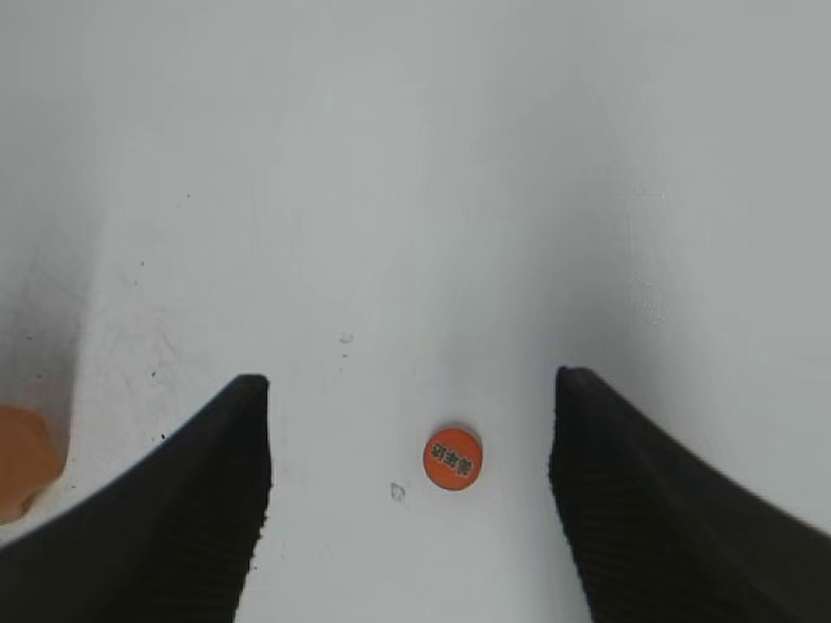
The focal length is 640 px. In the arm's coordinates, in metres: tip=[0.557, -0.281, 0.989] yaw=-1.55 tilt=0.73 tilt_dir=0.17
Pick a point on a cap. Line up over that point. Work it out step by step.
Cap: at (453, 457)
Spot straight below the gripper: (461, 457)
Offset right in the picture ≈ -0.004 m
Offset up in the picture ≈ 0.000 m
Picture right, in the arm's axes = (cos(yaw), sin(yaw)) = (cos(-1.55), sin(-1.55)) = (0.021, -1.000)
Picture up, in the arm's axes = (-sin(yaw), cos(yaw)) = (1.000, 0.021)
Move = offset right × picture right + offset up × picture up = -0.004 × (0.021, -1.000) + 0.000 × (1.000, 0.021) = (0.000, 0.004) m
Target = tip + move = (0.557, -0.281) + (0.000, 0.004) = (0.557, -0.277) m
Length of the move = √(0.000² + 0.004²) = 0.004 m
Lined up before the move (within 0.02 m)? 0.004 < 0.02, so yes
